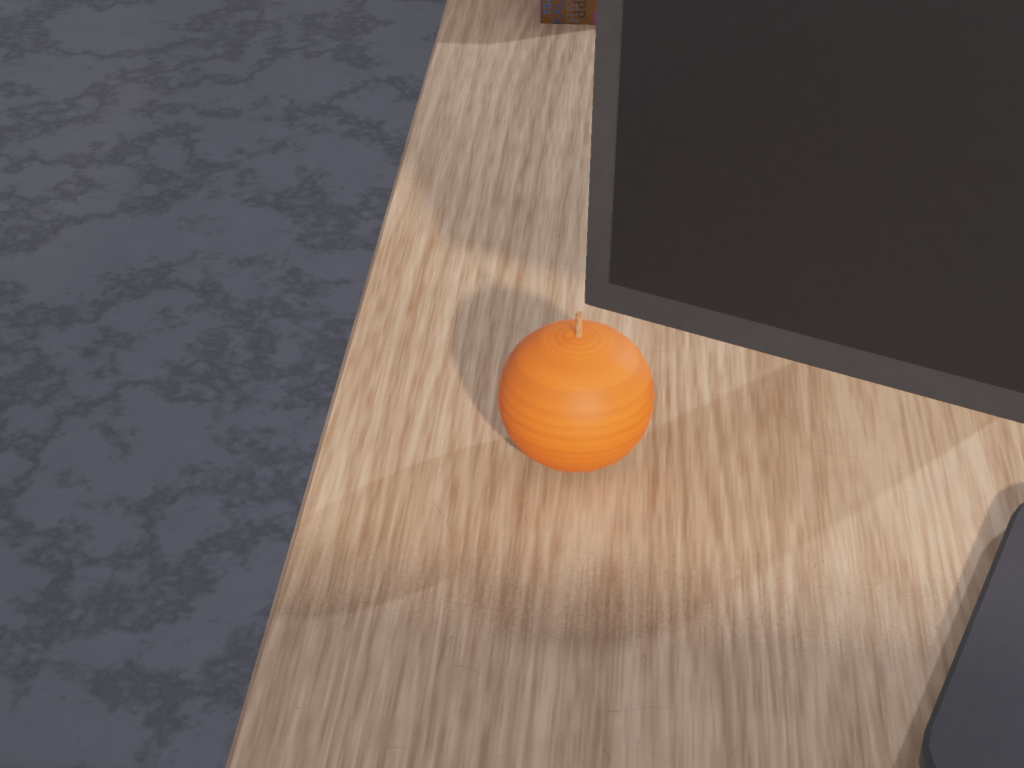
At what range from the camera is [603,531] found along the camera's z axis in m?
0.633

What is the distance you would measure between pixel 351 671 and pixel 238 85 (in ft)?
7.214

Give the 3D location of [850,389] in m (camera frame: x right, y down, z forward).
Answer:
(0.140, 0.002, 0.708)

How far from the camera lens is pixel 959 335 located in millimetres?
526

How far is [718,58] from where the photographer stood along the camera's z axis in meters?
0.514

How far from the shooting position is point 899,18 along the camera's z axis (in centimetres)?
48.2

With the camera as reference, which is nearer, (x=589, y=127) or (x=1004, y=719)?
(x=1004, y=719)

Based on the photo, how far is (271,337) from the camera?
2098mm

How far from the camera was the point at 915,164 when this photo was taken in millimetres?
503

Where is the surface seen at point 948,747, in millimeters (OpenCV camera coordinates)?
(136, 113, 535)

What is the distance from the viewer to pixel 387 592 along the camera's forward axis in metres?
0.605

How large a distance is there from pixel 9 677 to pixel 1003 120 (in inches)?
52.86

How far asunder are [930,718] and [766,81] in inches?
8.19

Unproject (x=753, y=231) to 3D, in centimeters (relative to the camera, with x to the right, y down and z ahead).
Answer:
(7.6, -4.8, 54.0)

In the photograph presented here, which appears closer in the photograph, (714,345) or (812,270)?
(812,270)

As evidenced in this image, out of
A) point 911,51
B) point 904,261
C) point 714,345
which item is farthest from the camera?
point 714,345

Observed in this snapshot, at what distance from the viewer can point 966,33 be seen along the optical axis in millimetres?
475

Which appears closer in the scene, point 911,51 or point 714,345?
point 911,51

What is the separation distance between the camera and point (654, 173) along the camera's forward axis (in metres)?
0.545

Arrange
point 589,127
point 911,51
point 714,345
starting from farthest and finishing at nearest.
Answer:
point 589,127, point 714,345, point 911,51

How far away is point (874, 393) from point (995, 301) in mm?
194

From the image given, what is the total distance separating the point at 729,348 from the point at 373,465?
0.551ft

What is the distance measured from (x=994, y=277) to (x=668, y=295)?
10.8 cm
